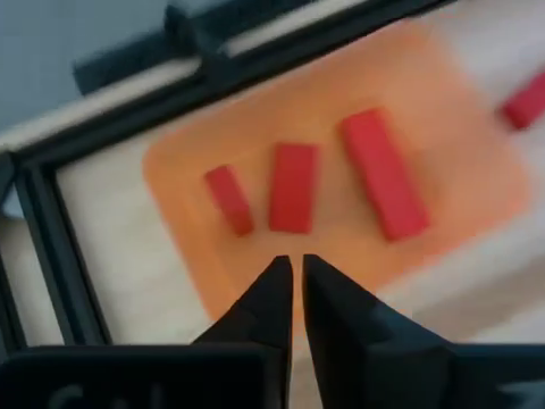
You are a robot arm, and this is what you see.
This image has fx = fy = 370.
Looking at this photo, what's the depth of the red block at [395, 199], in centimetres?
Maybe 24.5cm.
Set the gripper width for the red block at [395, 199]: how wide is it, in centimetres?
Close to 2.9cm.
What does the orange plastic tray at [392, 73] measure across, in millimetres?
I'd estimate 151mm.
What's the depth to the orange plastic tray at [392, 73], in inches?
I'd estimate 10.2in.
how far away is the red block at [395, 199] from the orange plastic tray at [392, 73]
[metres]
Around 0.091m.
